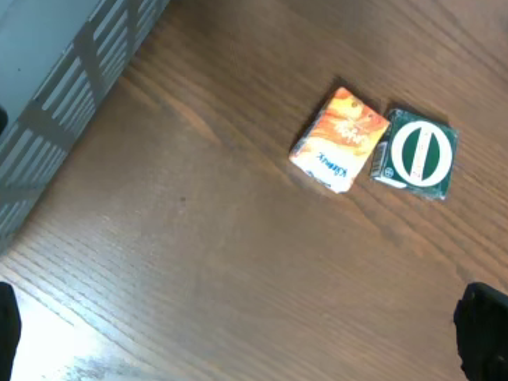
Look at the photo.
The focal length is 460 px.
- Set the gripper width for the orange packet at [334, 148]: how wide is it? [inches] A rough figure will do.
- 2 in
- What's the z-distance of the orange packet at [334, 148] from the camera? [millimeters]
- 369 mm
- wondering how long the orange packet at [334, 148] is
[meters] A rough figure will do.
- 0.07 m
